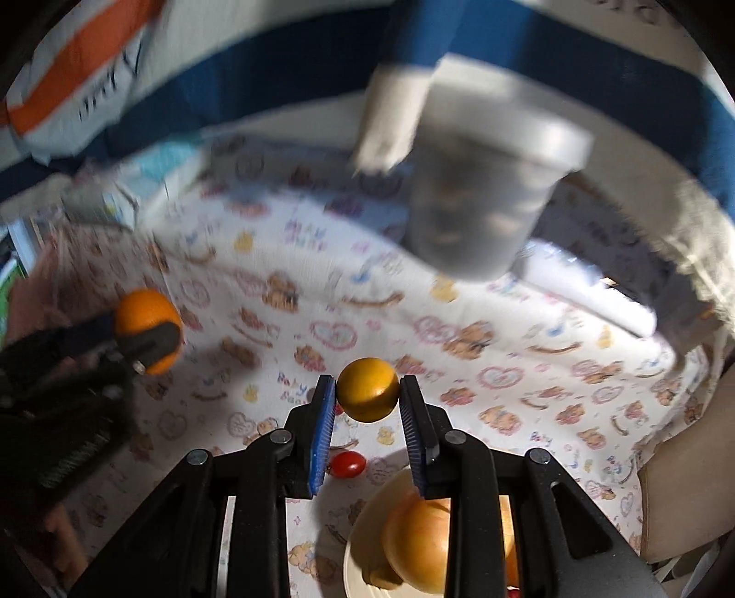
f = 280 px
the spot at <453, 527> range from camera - 49 mm
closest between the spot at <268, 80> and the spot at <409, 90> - The spot at <409, 90>
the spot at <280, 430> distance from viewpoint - 80 mm
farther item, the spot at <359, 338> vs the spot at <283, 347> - The spot at <283, 347>
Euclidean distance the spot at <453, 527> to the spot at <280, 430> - 58 mm
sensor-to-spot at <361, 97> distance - 140 mm
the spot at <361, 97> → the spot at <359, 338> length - 165 mm
